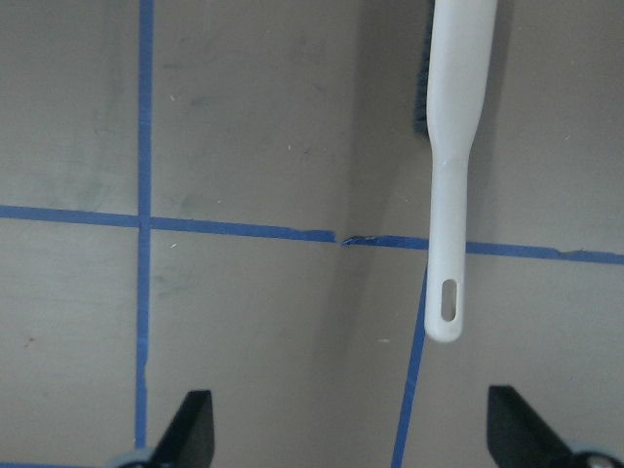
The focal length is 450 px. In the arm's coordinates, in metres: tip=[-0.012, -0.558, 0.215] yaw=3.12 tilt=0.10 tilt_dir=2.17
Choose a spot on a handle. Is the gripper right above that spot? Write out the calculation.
Handle: pixel (447, 229)
Going straight down, the gripper lands at: (314, 256)
Error right in the picture ≈ 0.086 m
Error up in the picture ≈ 0.031 m
Picture right, in the arm's axes = (cos(yaw), sin(yaw)) = (cos(3.12), sin(3.12)) = (-1.000, 0.022)
Picture up, in the arm's axes = (-sin(yaw), cos(yaw)) = (-0.022, -1.000)
Move = error right × picture right + error up × picture up = 0.086 × (-1.000, 0.022) + 0.031 × (-0.022, -1.000) = (-0.087, -0.029) m
Target = tip + move = (-0.012, -0.558) + (-0.087, -0.029) = (-0.099, -0.587) m
Length of the move = √((-0.087)² + (-0.029)²) = 0.092 m
Lined up (within 0.02 m)? 0.092 ≥ 0.02, so no
